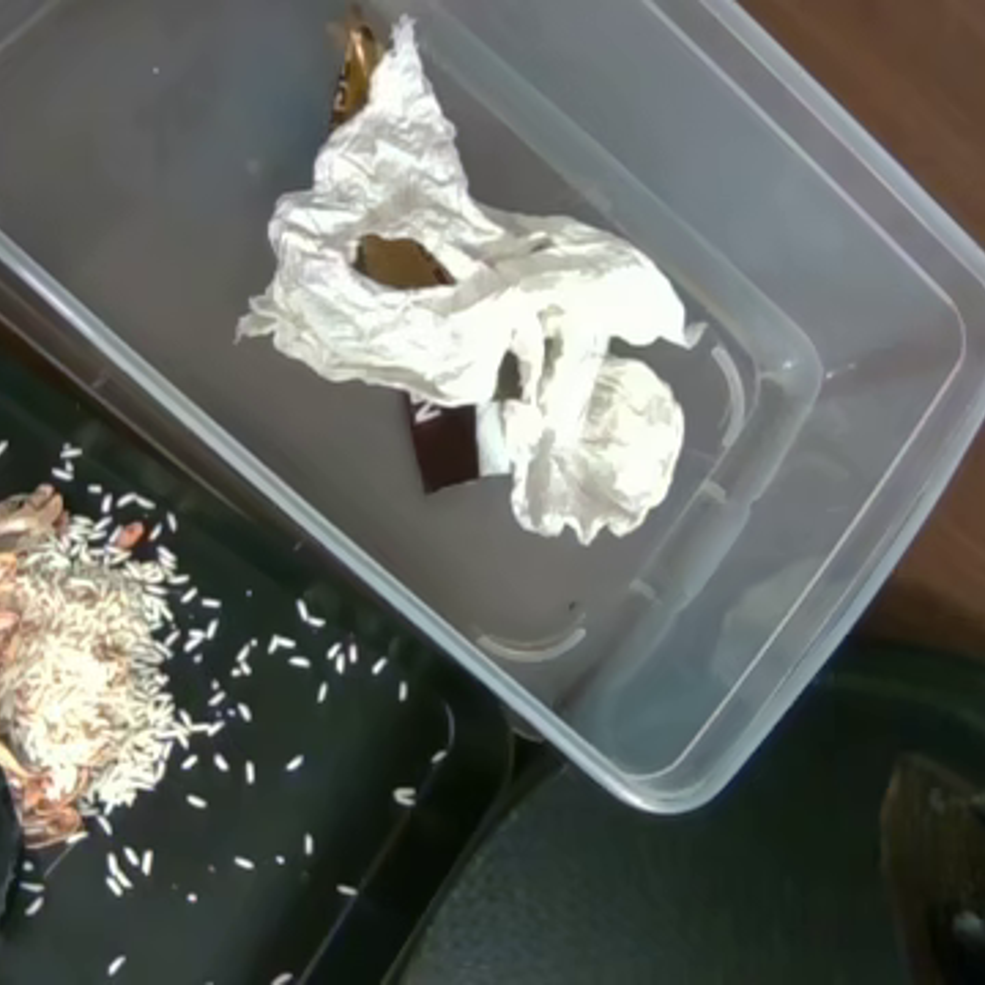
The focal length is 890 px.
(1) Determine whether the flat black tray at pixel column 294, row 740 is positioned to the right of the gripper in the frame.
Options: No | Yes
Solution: No
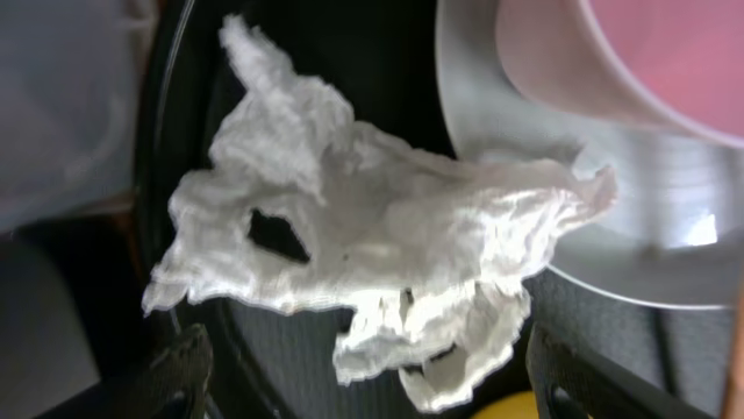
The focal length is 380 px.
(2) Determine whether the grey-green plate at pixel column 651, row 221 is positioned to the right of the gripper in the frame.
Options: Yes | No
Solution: Yes
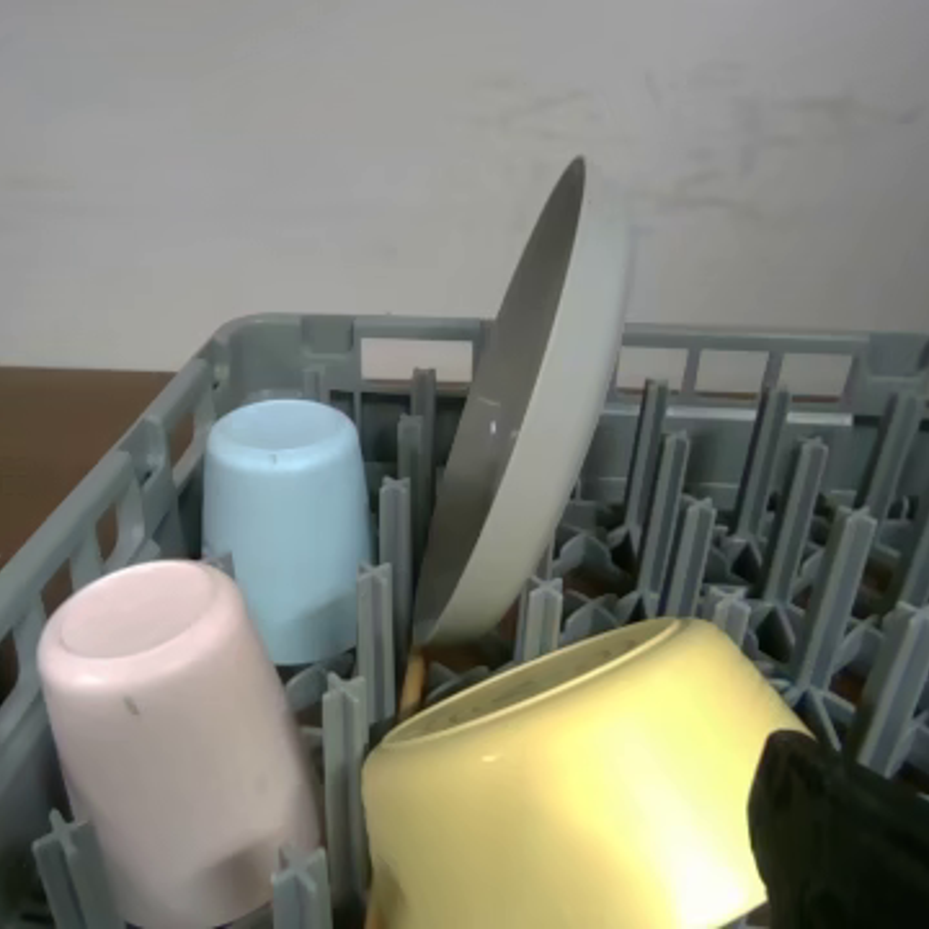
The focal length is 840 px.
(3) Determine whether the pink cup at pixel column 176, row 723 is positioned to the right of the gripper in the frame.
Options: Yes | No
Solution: No
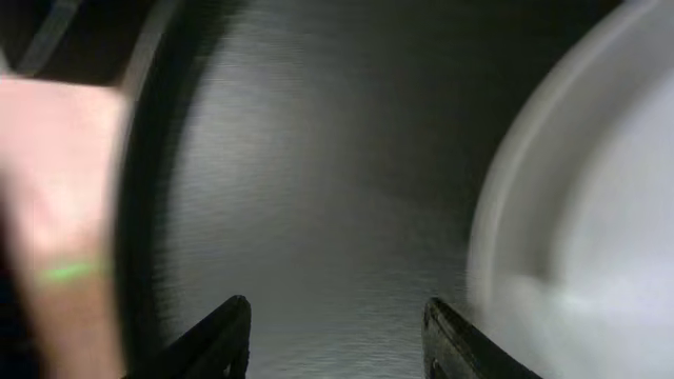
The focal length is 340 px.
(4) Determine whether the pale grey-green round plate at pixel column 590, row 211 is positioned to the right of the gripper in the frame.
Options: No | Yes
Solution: Yes
